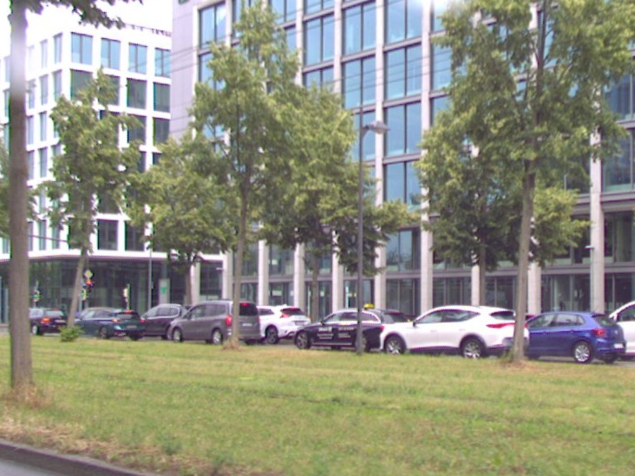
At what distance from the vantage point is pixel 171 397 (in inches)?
534

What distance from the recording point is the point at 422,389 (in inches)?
570

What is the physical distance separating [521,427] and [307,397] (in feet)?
14.3

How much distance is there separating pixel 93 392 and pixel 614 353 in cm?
1425

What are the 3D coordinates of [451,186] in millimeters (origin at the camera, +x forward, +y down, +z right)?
(32318, -1849, 5090)

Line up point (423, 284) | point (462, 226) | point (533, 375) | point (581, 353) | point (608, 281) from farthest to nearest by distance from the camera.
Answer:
point (423, 284)
point (608, 281)
point (462, 226)
point (581, 353)
point (533, 375)

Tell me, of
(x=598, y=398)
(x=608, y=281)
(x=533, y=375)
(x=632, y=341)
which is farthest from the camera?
(x=608, y=281)

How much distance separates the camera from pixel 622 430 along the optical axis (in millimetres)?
9302

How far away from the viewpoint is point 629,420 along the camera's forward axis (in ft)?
33.6

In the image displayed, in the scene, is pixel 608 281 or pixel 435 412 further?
pixel 608 281

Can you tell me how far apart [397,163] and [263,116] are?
28686mm

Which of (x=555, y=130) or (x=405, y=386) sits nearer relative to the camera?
(x=405, y=386)

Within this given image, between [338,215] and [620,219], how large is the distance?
16.0m

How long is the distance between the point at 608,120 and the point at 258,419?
479 inches

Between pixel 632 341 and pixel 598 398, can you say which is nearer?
pixel 598 398

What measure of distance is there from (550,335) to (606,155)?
497 centimetres

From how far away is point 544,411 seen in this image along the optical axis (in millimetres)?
11118

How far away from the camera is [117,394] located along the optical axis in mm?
14013

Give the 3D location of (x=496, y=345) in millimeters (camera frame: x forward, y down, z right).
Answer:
(21503, 2644, 4581)

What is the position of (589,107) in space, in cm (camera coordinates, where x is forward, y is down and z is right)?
(1877, -279, 603)

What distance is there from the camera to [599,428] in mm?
9347

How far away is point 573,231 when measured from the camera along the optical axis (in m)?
35.5

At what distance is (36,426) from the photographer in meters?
9.61
